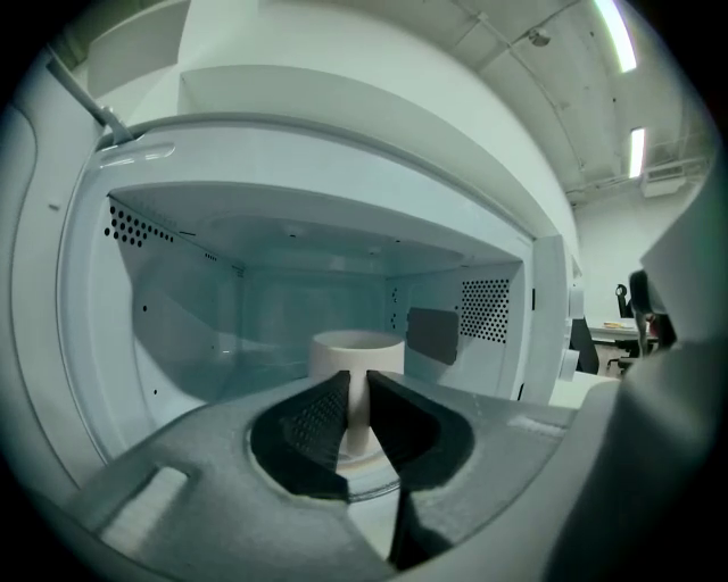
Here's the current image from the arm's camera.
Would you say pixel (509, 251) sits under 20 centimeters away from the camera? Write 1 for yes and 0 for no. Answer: 1
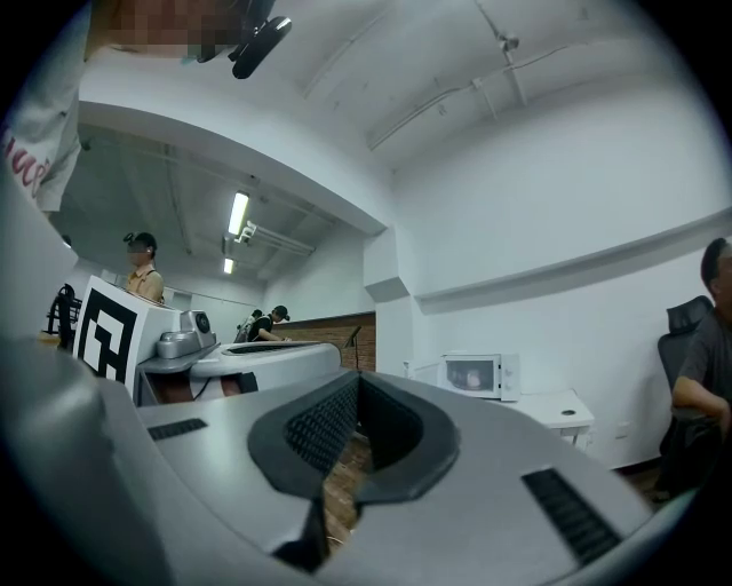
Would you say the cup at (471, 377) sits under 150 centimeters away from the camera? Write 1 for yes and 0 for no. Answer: 1
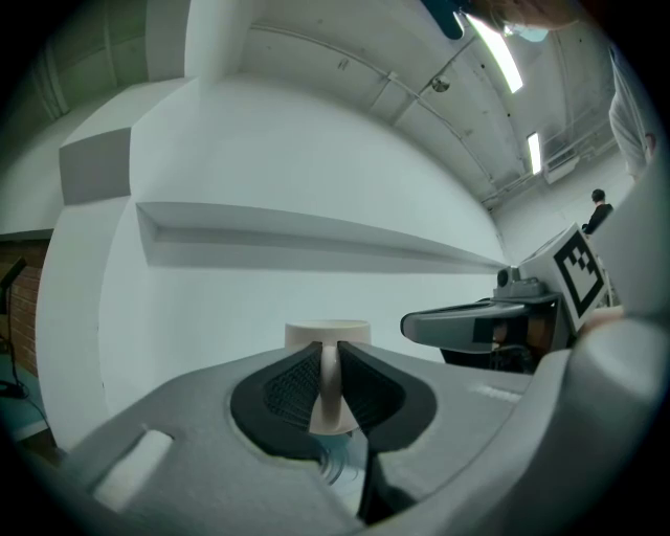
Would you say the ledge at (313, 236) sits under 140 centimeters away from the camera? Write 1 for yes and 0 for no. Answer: 1
